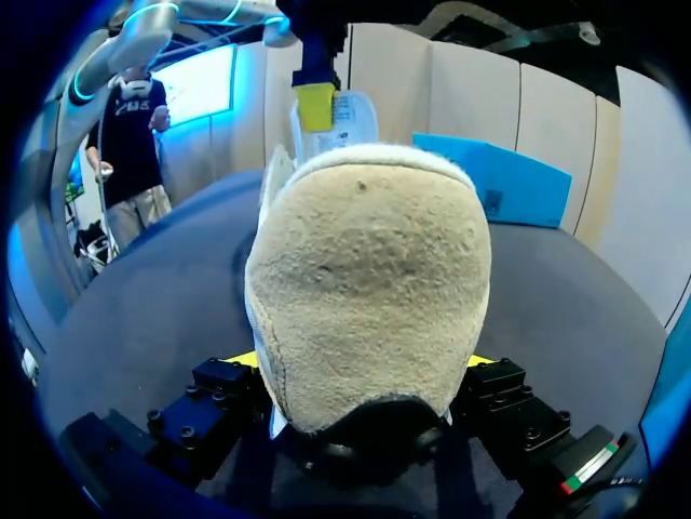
depth from camera for the surface at (394, 131)
In cm, please. -> The surface at (394, 131) sits about 148 cm away.
Please tell me whether the surface at (489, 114) or the surface at (305, 327) is farther from the camera. -> The surface at (489, 114) is deeper.
Need to know how much deeper the surface at (221, 137) is than the surface at (530, 165). In cm, please. -> The surface at (221, 137) sits 114 cm further back.
How far is the surface at (205, 185) from where the picture was taken, in cm? -> Around 159 cm.
At what distance from the camera does the surface at (436, 109) appear, in cm? -> It's 146 cm away.
Please determine how far apart the surface at (305, 327) and the surface at (205, 185) are. In cm, please. -> Around 218 cm, point to point.
